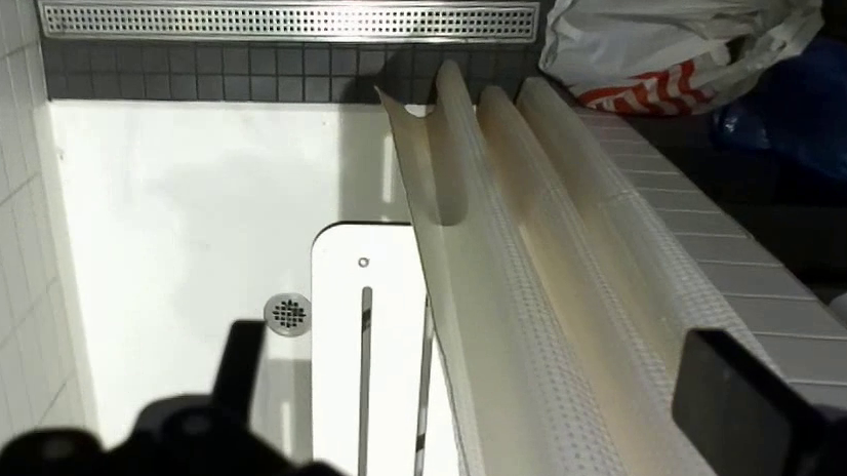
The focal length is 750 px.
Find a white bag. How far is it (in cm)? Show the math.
Pixel: (677, 18)
Edges: (548, 29), (818, 29)
Size in the image = 818 − 548 = 270 px
Real size ≈ 48.4 cm
Depth = focal length × real size / size in the image = 750 × 48.4 / 270 = 134.4 cm
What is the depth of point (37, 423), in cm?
166.5
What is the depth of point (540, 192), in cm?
101.2
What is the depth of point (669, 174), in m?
1.198
